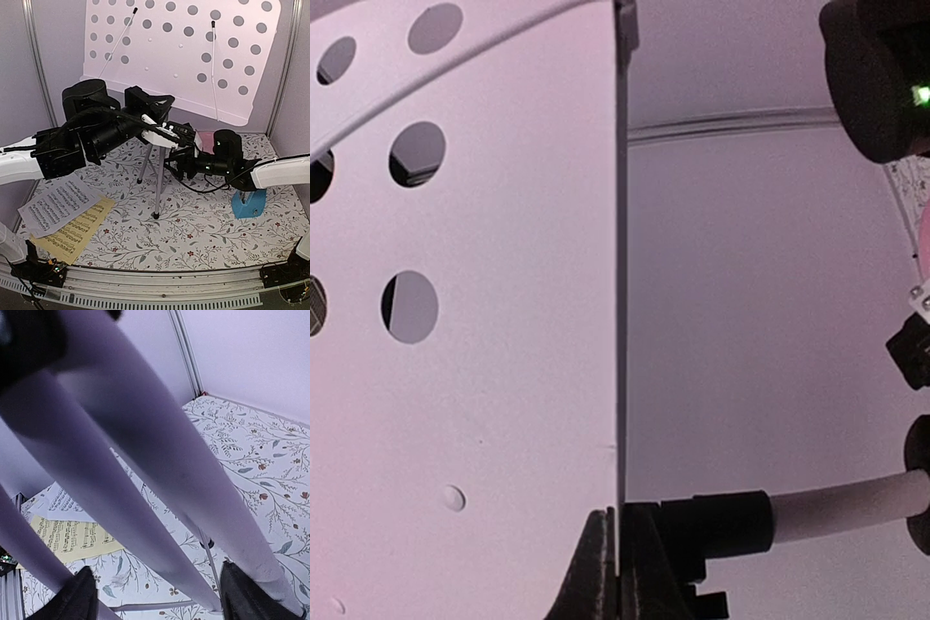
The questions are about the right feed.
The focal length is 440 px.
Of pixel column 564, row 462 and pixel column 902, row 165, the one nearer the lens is pixel column 564, row 462.
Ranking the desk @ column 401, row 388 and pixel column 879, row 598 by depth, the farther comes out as pixel column 879, row 598.
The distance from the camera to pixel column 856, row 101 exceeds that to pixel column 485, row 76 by 4cm.
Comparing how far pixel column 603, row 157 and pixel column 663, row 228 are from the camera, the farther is pixel column 663, row 228.
